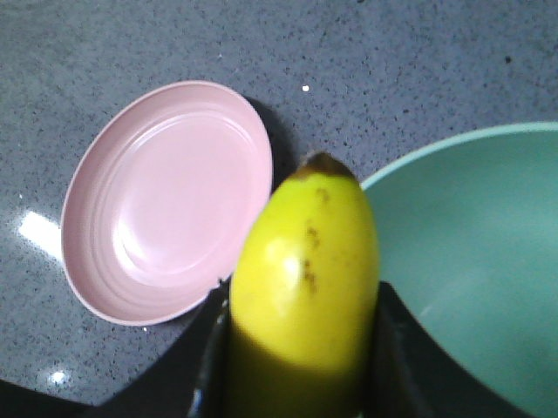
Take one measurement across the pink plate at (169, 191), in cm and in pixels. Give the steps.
Real size: about 19.7 cm
Edge pixels: (106, 319), (220, 86)
Size in pixels = sqrt((220 - 106)^2 + (319 - 86)^2) = 259 px
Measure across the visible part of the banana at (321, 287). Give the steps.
Real size: about 3.3 cm
Edge pixels: (231, 283), (377, 291)
Size in pixels = sqrt((377 - 231)^2 + (291 - 283)^2) = 146 px
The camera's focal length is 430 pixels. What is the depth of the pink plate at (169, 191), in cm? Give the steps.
Distance = focal length * real size / size in pixels = 430 * 19.7 / 259 = 32.7 cm
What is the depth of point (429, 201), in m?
0.203
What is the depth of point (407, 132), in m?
0.298
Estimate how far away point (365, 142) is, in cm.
30.8
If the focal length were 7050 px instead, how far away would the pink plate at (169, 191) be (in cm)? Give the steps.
Distance = focal length * real size / size in pixels = 7050 * 19.7 / 259 = 536.2 cm
